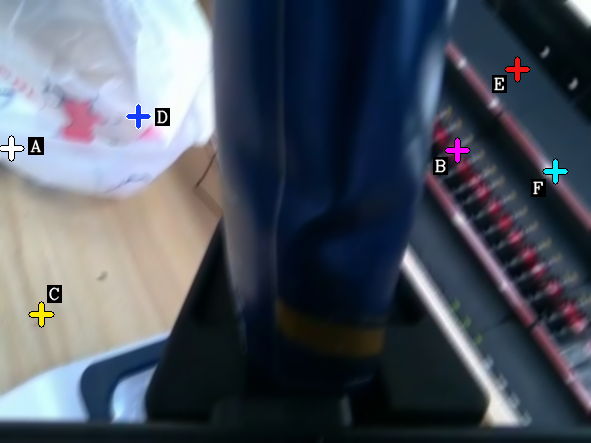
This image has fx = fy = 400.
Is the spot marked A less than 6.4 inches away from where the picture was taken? No.
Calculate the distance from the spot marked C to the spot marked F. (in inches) 84 inches.
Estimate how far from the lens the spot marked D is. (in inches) 15 inches.
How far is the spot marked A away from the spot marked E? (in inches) 92 inches.
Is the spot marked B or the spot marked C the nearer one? The spot marked C.
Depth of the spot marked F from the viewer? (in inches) 74 inches.
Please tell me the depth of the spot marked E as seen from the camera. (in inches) 81 inches.
